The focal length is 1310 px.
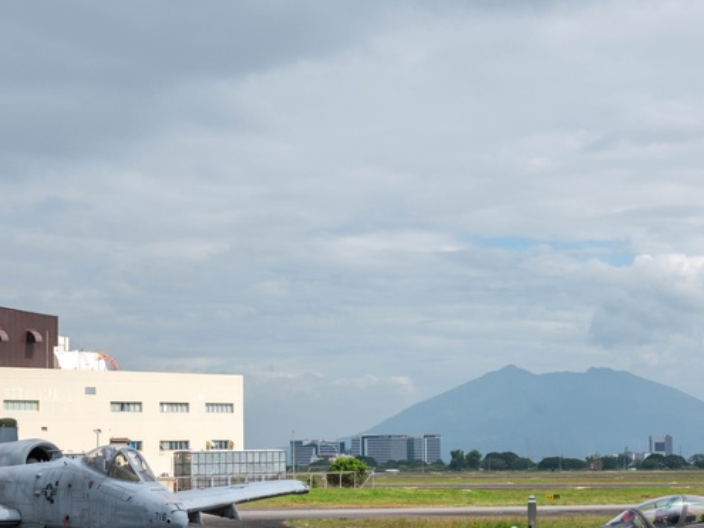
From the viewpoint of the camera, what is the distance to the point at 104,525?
2695 centimetres

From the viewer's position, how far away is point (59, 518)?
27699 millimetres

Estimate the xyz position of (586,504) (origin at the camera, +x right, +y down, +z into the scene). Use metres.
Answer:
(13.50, 13.85, 75.23)

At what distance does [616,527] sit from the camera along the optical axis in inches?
1027

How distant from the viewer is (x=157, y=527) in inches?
1033

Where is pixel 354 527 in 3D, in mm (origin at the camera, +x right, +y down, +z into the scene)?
(118, 10922, 54159)

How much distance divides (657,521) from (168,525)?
9.78 meters

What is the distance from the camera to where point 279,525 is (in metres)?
57.1

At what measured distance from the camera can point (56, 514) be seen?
27.8 metres

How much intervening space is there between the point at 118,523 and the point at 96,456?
5.80 feet

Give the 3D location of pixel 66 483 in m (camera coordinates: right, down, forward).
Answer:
(-6.06, 4.65, 27.69)

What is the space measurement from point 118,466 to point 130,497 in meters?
0.97

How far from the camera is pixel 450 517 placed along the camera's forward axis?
59492mm

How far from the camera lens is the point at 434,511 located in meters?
67.2

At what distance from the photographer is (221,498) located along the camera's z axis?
99.4ft
